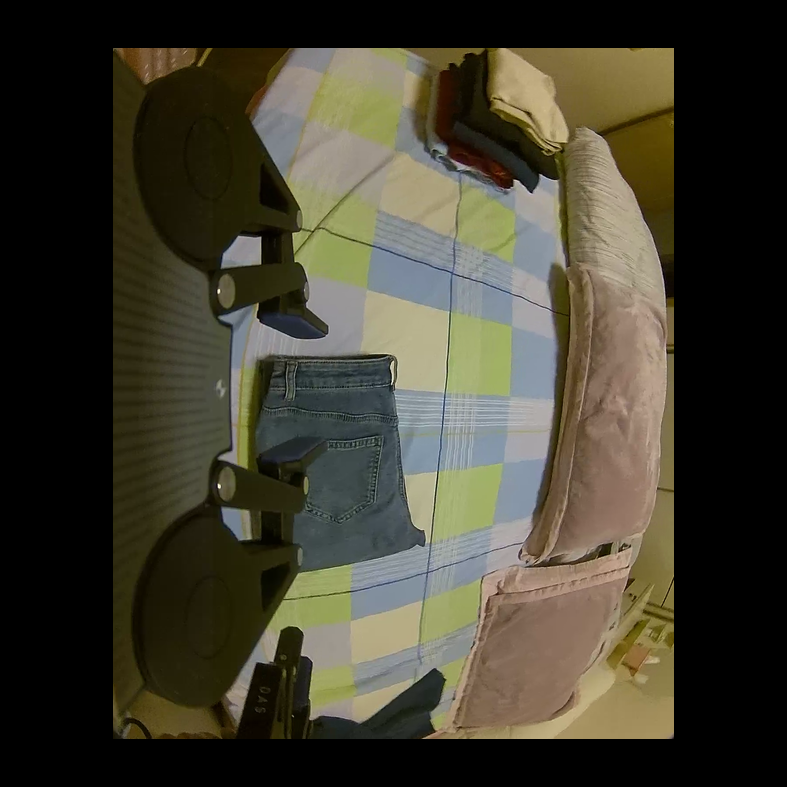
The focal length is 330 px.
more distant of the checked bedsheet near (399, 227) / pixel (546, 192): Pixel (546, 192).
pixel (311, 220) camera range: 42.6 cm.
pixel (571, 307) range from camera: 67.6 cm.
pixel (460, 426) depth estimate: 59.1 cm.
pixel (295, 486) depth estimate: 9.8 cm.
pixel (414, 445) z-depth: 54.5 cm.
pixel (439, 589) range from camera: 59.4 cm.
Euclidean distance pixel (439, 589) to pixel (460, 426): 34.4 cm.
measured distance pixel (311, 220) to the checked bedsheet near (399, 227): 15.2 cm.
